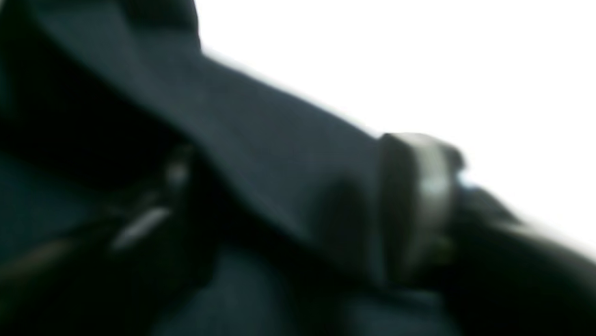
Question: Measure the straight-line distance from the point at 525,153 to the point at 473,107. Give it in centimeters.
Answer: 3.9cm.

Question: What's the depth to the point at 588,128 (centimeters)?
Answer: 21.1cm.

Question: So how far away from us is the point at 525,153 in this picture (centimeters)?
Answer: 19.4cm.

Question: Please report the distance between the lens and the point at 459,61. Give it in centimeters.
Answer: 19.4cm.

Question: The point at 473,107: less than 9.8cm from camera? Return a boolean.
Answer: False

